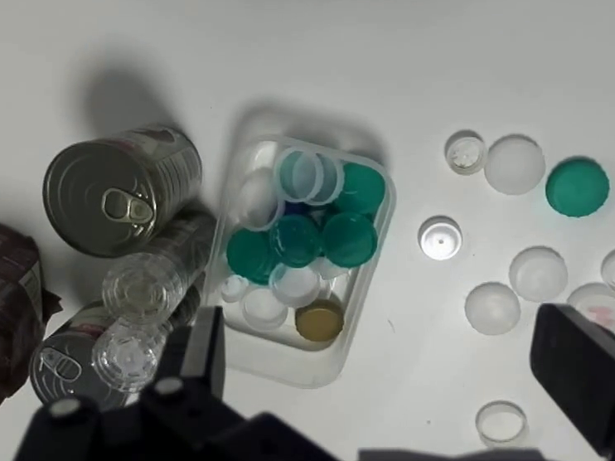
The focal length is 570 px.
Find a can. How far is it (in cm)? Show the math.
Location: (121, 183)
Edges: (111, 137), (138, 246)
Apparent size = sqrt((138 - 111)**2 + (246 - 137)**2) = 112 px
Physical size ~ 6.9 cm
Depth = focal length * physical size / apparent size = 570 * 6.9 / 112 = 35.1 cm
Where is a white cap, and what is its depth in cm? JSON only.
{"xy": [537, 268], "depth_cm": 42.6}
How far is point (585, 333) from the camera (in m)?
0.136
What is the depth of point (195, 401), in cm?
11.0
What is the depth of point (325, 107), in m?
0.417
